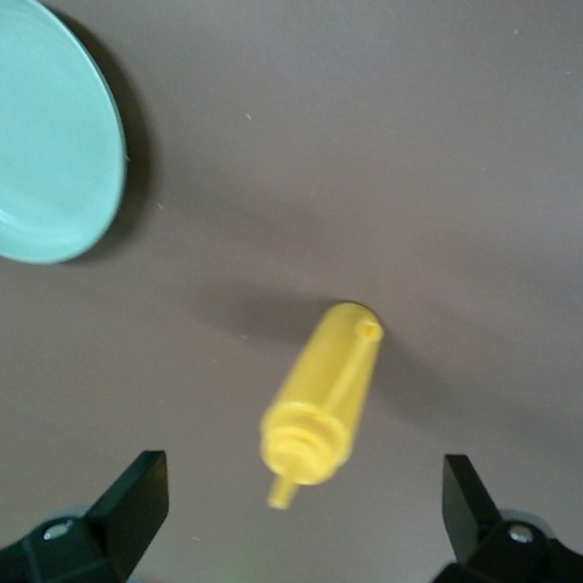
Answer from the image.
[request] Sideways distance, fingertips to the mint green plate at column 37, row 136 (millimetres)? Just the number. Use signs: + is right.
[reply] -223
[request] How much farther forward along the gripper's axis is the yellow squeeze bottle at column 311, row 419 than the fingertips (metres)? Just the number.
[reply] 0.075
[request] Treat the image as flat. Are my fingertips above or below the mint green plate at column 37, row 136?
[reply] below
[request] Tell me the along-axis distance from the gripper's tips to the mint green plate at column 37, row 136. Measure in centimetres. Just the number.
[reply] 22.0
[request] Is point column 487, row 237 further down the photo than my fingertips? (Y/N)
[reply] N
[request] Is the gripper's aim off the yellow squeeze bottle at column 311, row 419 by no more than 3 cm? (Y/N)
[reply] Y
